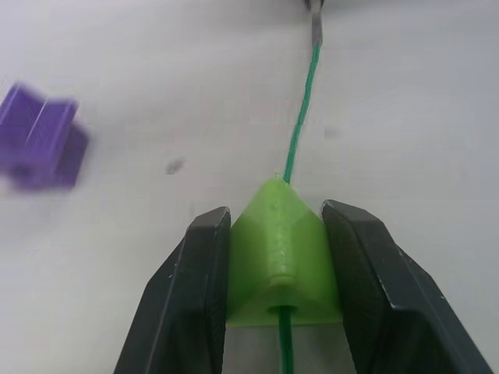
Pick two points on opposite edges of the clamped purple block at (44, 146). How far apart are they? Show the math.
Physical size ≈ 3.6 cm
Endpoints: (44, 99), (44, 187)
Size in the image = 187 − 99 = 88 px
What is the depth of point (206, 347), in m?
0.06
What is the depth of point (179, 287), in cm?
6.1
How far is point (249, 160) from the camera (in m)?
0.11
